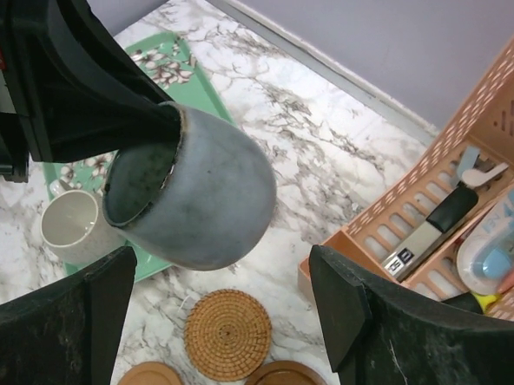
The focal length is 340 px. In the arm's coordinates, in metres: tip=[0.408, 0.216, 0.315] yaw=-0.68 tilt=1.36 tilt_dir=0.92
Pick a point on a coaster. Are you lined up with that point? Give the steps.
Coaster: at (227, 333)
Where the gripper would land if lowered vertically: (263, 337)
Gap right in the image: about -0.043 m
Gap up in the image: about 0.006 m
Image right, in the arm's axes = (cos(yaw), sin(yaw)) = (cos(-0.68), sin(-0.68)) = (0.778, -0.629)
Image up, in the arm's axes = (-sin(yaw), cos(yaw)) = (0.629, 0.778)
Move = gap right * image right + gap up * image up = -0.043 * (0.778, -0.629) + 0.006 * (0.629, 0.778) = (-0.030, 0.032) m
Target = tip + move = (0.408, 0.216) + (-0.030, 0.032) = (0.378, 0.248) m
Distance to move = sqrt((-0.030)^2 + 0.032^2) = 0.044 m
Lined up (within 0.02 m)? 0.044 >= 0.02, so no
